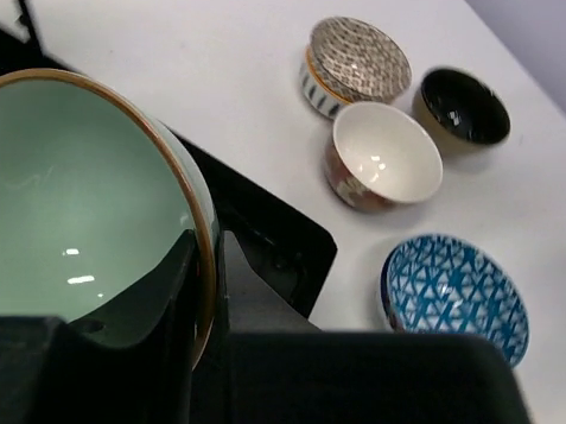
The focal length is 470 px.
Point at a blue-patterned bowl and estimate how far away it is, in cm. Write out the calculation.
Position in the image: (444, 288)
Opposite edges: (383, 270), (526, 315)
Size in the image = √((526 − 383)² + (315 − 270)²) = 150 px
Actual size ≈ 12.1 cm
Distance from the camera = focal length × actual size / size in the image = 470 × 12.1 / 150 = 37.9 cm
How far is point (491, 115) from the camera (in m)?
0.53
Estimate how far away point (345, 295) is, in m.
0.42
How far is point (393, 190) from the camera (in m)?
0.48
